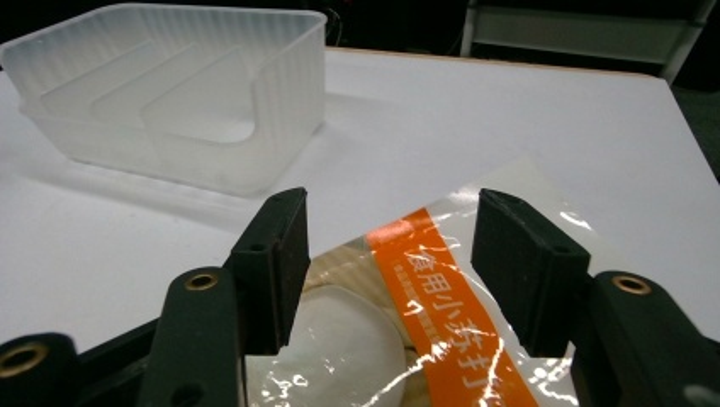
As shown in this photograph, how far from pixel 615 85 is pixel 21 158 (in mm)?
575

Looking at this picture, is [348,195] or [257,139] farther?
[348,195]

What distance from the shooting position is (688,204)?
0.822ft

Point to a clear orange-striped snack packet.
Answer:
(442, 331)

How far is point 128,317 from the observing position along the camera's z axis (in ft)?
0.678

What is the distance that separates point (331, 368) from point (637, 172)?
271 millimetres

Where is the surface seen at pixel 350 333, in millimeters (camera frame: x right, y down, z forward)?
(-4, 57, 162)

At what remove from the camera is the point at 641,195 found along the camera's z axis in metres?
0.258

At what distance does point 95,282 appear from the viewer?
22.6 cm

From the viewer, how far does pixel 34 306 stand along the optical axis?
21.5cm

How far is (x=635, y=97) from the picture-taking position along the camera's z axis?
14.06 inches

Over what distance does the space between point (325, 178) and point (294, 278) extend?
0.205 metres

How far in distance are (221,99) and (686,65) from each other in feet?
7.380

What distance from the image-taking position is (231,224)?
25.6 cm

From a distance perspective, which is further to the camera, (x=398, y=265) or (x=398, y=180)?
(x=398, y=180)

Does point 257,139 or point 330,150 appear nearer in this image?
point 257,139

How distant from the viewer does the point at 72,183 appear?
11.77 inches

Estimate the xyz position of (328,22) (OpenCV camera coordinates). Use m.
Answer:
(-0.157, -0.921, 1.876)
